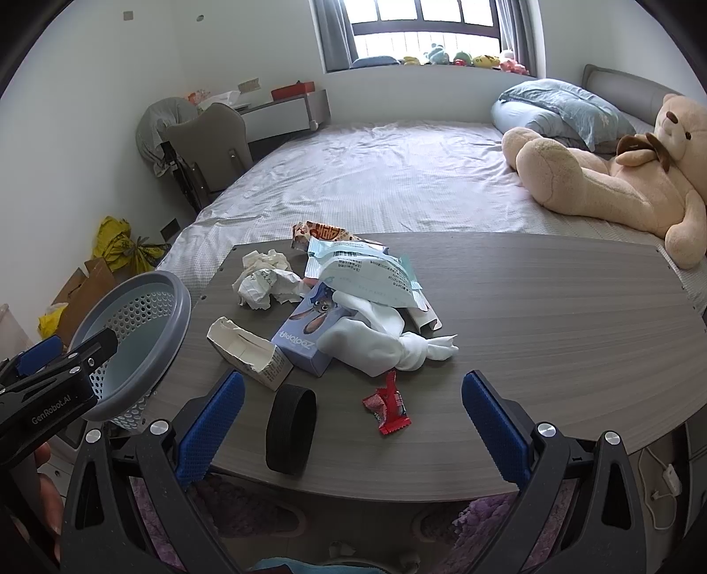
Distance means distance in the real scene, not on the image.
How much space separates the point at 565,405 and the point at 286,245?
1.258 ft

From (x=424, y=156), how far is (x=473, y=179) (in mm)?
252

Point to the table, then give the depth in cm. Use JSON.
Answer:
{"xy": [530, 318], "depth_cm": 22.8}

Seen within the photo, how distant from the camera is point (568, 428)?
14.6 centimetres

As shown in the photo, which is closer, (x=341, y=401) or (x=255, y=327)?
(x=341, y=401)

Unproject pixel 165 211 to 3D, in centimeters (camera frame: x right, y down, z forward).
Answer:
(-121.2, -54.0, 137.7)

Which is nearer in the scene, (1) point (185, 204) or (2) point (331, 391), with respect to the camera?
(2) point (331, 391)

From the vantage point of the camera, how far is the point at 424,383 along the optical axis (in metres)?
0.206

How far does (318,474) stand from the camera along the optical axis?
164 millimetres

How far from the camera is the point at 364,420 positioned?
0.628 feet

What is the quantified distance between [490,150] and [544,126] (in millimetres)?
299

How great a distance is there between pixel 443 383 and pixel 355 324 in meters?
0.087

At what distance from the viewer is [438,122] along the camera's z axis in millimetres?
1340

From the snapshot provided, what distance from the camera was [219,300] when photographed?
0.316 meters

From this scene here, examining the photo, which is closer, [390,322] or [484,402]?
[484,402]

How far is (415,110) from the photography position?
1.381m

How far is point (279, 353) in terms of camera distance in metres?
0.210

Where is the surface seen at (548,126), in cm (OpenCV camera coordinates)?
(81.7, -71.4, 74.9)
